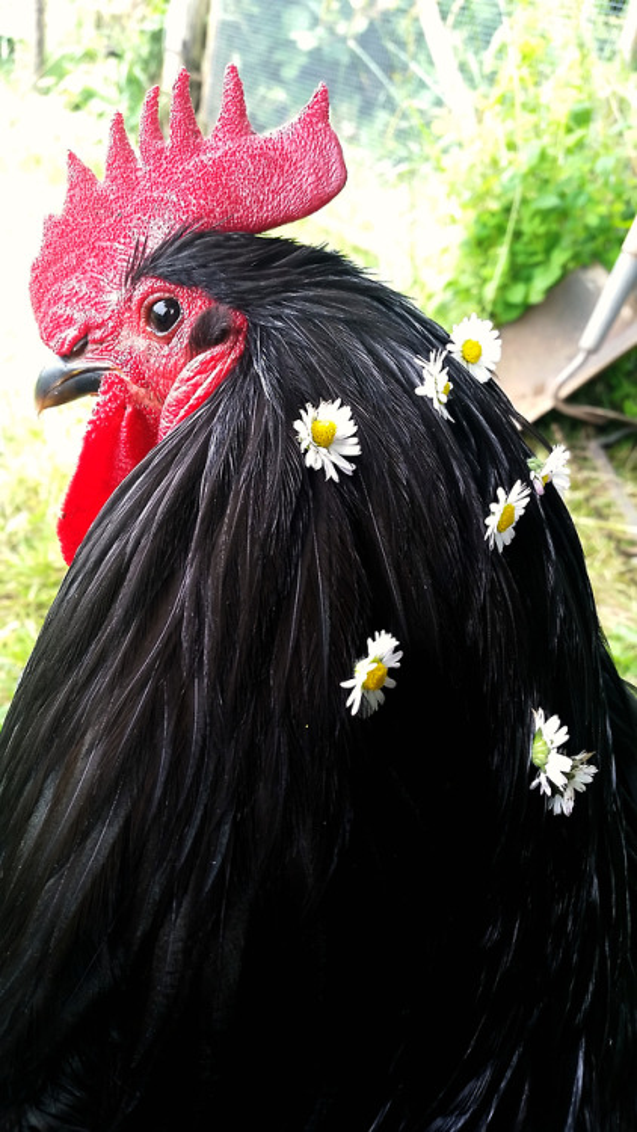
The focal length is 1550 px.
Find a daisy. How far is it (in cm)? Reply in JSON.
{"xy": [373, 673], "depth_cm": 42.6}
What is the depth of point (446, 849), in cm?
44.9
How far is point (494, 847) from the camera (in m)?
0.455
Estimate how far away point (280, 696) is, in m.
0.433
